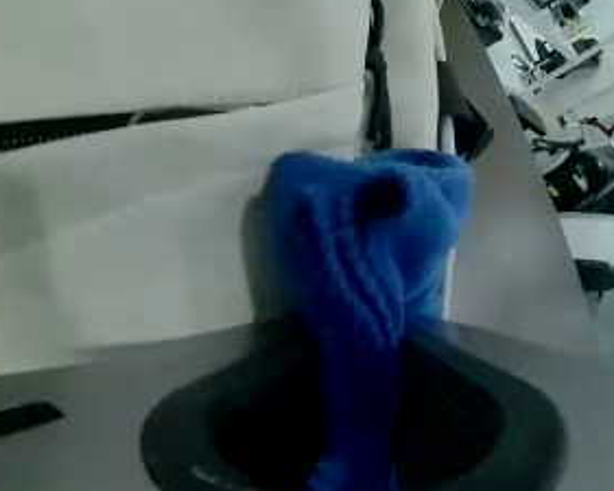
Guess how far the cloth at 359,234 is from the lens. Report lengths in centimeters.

8.7 cm

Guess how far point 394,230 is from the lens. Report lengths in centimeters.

8.8 cm

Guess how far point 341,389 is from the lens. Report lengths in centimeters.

9.0 cm

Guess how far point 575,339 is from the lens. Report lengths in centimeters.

33.2 cm

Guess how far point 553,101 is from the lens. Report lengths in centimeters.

358.6 cm

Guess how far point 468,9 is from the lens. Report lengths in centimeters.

113.7 cm

